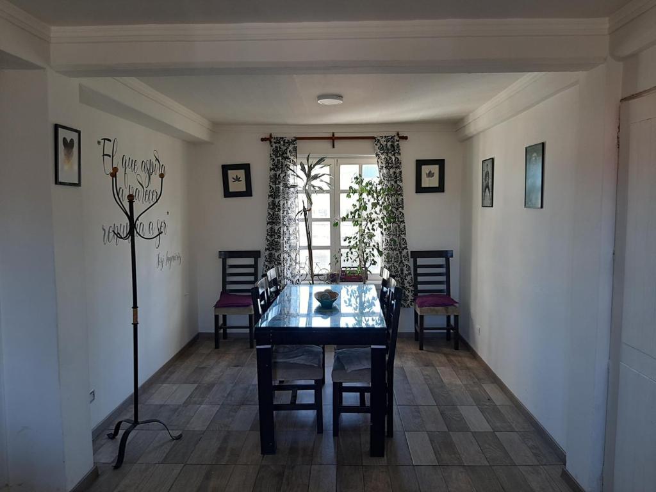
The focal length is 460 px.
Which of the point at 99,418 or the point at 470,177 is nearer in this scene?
the point at 99,418

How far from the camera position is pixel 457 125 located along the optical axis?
16.5ft

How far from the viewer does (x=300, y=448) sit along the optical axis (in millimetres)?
2957

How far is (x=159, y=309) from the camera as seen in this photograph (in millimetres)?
4250

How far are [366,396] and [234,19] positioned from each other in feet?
9.41

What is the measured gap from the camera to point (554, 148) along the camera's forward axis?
2.93m

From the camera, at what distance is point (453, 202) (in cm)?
527

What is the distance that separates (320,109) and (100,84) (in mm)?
2020

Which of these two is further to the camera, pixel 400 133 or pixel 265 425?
pixel 400 133

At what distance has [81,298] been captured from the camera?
2.53m

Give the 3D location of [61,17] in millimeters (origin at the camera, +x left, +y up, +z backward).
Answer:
(1221, 1047, -2111)

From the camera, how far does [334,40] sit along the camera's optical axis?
2.20 metres

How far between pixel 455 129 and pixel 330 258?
204 centimetres

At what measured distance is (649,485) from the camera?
1.95 meters

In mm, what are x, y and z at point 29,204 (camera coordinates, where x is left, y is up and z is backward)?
(1467, 206, -2260)

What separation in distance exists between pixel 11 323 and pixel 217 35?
1.76 metres

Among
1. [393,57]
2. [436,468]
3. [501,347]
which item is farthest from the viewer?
[501,347]

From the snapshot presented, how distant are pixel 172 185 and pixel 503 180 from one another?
123 inches

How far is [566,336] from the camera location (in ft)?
9.02

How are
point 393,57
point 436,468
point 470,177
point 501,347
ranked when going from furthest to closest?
point 470,177, point 501,347, point 436,468, point 393,57

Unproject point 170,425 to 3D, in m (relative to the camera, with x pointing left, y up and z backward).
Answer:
(1.12, -1.28, -3.27)

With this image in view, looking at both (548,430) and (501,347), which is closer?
(548,430)

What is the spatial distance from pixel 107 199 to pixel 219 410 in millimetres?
1764
